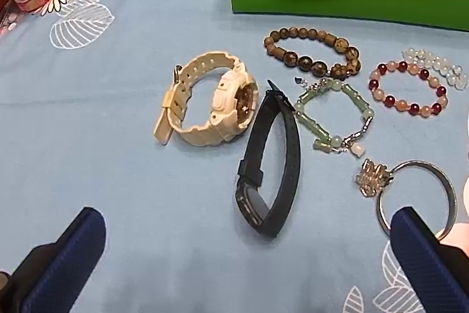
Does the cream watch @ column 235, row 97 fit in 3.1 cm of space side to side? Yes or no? no
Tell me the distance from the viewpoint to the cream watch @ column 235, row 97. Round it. 22 cm
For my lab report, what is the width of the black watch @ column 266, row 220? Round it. 4 cm
